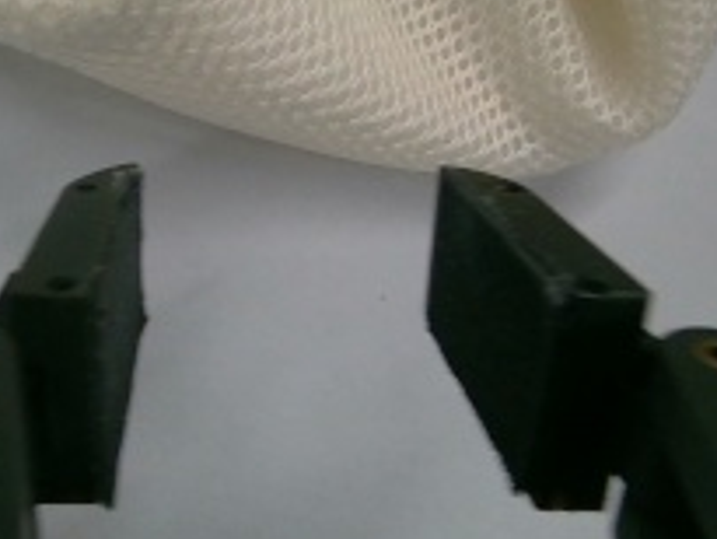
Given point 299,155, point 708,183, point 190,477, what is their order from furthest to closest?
point 708,183 → point 299,155 → point 190,477

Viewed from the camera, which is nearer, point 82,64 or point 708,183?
point 82,64

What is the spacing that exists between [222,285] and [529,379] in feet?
0.32

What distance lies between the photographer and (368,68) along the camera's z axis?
0.575ft

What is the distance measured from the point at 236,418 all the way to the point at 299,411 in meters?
0.01

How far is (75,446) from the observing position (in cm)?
7.4

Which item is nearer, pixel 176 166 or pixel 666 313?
pixel 176 166

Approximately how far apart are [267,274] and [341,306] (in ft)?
0.06

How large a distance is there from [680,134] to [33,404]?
231mm

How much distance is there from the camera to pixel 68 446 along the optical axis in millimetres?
74

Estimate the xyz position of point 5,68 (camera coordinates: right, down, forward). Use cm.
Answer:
(-8.1, -4.7, 16.2)

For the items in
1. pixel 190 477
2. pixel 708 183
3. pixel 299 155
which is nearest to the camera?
pixel 190 477

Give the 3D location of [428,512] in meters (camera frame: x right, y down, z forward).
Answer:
(0.014, 0.051, 0.168)

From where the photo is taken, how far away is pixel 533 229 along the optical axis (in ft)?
0.29

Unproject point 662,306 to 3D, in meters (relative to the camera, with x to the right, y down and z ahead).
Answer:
(0.079, 0.009, 0.221)

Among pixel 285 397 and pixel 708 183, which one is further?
pixel 708 183

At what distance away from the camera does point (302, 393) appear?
0.543 ft

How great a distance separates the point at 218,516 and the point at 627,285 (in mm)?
98

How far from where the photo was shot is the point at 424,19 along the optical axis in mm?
189

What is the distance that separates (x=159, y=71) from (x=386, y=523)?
0.10 metres

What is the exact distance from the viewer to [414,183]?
20.2 centimetres

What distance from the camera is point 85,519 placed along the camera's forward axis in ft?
0.45

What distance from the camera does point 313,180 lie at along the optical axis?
0.19 m
